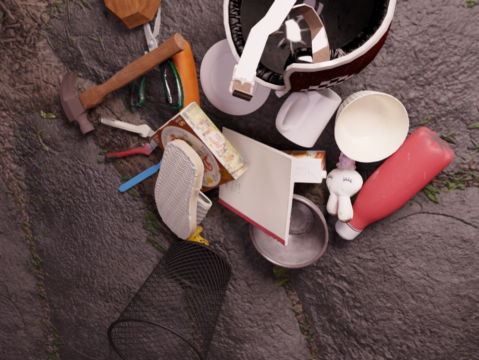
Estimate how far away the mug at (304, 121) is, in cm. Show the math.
Edge pixels: (329, 88), (294, 143)
Actual size ≈ 10.6 cm
Size in pixels = √((329 - 294)² + (143 - 88)²) = 65 px
Focal length ≈ 460 px
Depth = focal length · actual size / size in pixels = 460 · 10.6 / 65 = 75.0 cm
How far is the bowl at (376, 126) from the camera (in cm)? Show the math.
Edge pixels: (334, 126), (408, 126)
Actual size ≈ 11.9 cm
Size in pixels = 408 - 334 = 74 px
Depth = focal length · actual size / size in pixels = 460 · 11.9 / 74 = 74.0 cm
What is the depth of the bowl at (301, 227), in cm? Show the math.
Edge pixels: (261, 255), (322, 212)
Actual size ≈ 13.7 cm
Size in pixels = √((322 - 261)² + (255 - 212)²) = 75 px
Depth = focal length · actual size / size in pixels = 460 · 13.7 / 75 = 84.0 cm
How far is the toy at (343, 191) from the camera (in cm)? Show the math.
Edge pixels: (350, 158), (333, 215)
Actual size ≈ 10.4 cm
Size in pixels = √((350 - 333)² + (215 - 158)²) = 59 px
Depth = focal length · actual size / size in pixels = 460 · 10.4 / 59 = 81.1 cm
